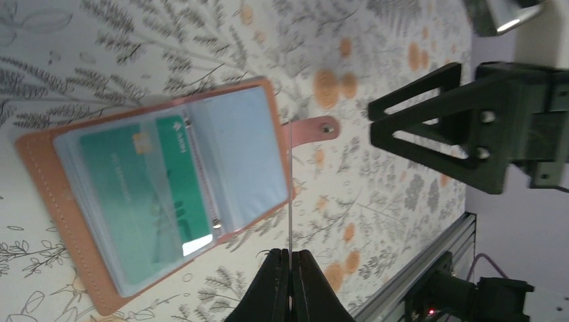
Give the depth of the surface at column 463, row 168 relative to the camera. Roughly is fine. 17 centimeters
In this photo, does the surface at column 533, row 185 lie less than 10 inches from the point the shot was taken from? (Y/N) Y
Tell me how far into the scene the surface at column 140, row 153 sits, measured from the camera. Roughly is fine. 16 centimeters
